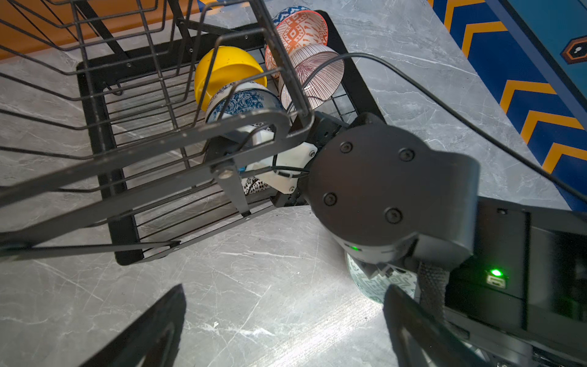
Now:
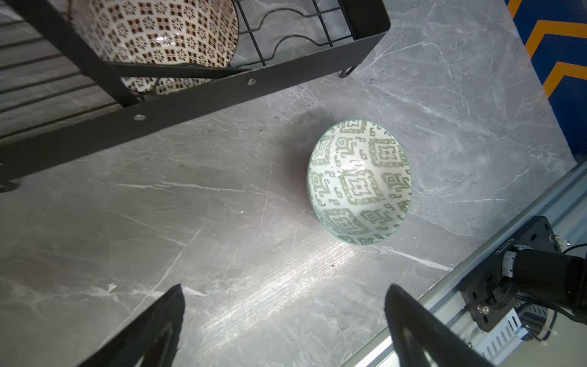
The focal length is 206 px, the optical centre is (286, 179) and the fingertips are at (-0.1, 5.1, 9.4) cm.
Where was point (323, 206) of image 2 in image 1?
[357, 270]
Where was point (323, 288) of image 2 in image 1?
[358, 336]
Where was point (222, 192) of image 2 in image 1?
[284, 258]
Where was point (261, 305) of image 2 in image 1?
[313, 347]
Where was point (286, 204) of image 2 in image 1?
[329, 267]
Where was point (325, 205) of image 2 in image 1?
[358, 270]
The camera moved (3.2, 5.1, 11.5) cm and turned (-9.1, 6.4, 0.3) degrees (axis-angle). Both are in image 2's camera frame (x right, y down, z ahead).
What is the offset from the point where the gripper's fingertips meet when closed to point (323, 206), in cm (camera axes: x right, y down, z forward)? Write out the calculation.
Same point in image 1: (357, 270)
Lens distortion: small, but non-square pixels can throw off triangulation
Depth by eye ≈ 23.8 cm
Right of the camera ≈ 4.3 cm
Down from the camera ≈ 2.9 cm
Offset = (right, down, depth) - fingertips = (4.3, 2.9, 23.8) - (-0.1, 5.1, 9.4) = (4.4, -2.2, 14.4) cm
Between the fingers? no
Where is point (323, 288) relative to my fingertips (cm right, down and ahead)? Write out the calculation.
Same point in image 1: (358, 336)
Lens distortion: small
With the camera's turn undone = (358, 336) rotated by (9.1, -6.4, -0.3) degrees = (328, 286)
Parallax in x = 328 - 323 = 5 px, too small to triangulate
Depth by eye ≈ 24.4 cm
Right of the camera ≈ 4.3 cm
Down from the camera ≈ 12.1 cm
Offset = (right, down, depth) - fingertips = (4.3, 12.1, 24.4) - (-0.1, 5.1, 9.4) = (4.4, 7.0, 15.0) cm
Between the fingers? no
